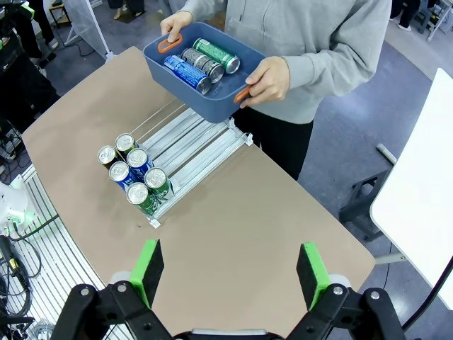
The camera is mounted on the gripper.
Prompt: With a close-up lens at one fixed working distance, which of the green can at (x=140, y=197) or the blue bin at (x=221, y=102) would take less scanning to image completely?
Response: The green can

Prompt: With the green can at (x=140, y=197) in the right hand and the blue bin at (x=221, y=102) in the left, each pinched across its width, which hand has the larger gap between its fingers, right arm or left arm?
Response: Left arm

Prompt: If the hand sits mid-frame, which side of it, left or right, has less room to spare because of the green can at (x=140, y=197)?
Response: Left

